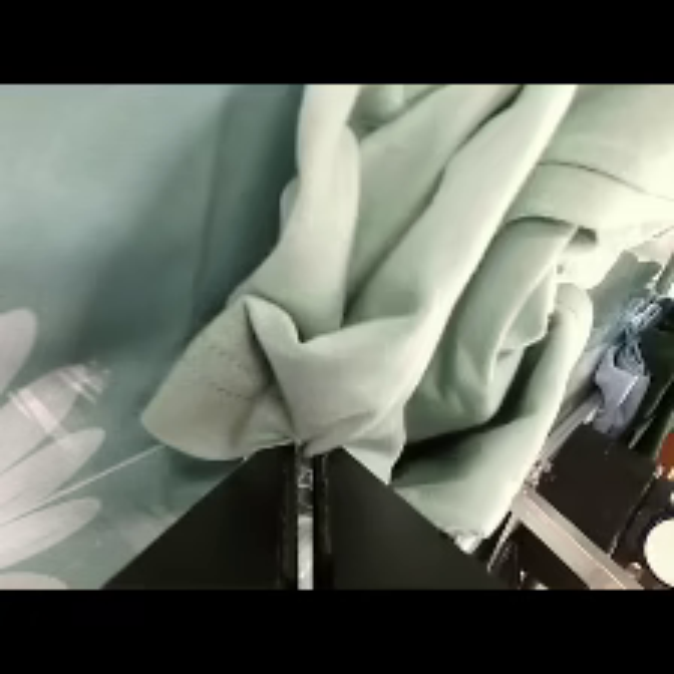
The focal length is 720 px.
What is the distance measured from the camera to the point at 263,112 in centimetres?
15.0

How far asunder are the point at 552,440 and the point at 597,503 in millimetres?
60

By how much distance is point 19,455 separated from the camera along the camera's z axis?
0.475ft

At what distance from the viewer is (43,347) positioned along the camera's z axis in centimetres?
13.6

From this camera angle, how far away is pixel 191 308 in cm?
16.3

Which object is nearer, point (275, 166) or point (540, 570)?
point (275, 166)

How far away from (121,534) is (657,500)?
504 mm

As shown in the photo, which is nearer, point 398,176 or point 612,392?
point 398,176

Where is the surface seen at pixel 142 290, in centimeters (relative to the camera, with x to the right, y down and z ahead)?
(-3.5, -1.2, 14.9)

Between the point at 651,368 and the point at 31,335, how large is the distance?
619 mm

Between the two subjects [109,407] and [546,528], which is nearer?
[109,407]

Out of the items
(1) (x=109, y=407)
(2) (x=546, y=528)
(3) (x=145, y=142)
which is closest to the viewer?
(3) (x=145, y=142)

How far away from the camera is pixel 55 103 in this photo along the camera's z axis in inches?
4.49

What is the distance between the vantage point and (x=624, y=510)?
22.21 inches

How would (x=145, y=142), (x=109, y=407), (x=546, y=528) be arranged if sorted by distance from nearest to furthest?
1. (x=145, y=142)
2. (x=109, y=407)
3. (x=546, y=528)

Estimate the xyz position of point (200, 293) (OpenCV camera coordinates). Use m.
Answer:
(-0.026, -0.012, 0.162)

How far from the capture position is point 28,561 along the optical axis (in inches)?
6.38

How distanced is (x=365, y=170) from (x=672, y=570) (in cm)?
49.9

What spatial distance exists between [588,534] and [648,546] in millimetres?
43

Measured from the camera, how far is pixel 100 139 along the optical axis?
0.123 m

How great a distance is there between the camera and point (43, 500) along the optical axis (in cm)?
15.7

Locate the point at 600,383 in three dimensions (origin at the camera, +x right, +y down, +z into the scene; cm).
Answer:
(25.9, 3.2, 65.4)

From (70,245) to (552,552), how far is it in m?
0.541
